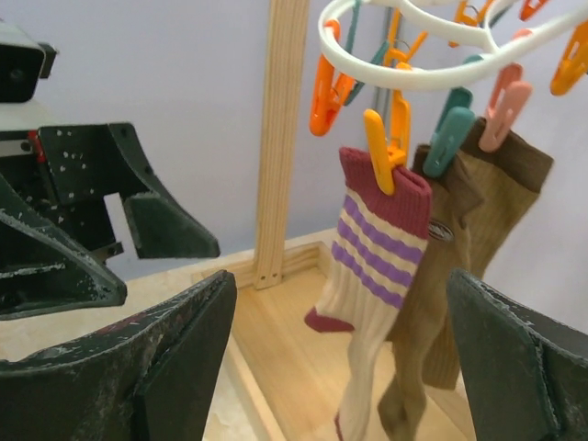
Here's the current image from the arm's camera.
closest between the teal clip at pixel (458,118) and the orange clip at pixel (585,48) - The teal clip
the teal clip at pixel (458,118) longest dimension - 56 mm
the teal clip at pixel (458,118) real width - 18 mm
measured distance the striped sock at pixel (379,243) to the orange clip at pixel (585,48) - 197 mm
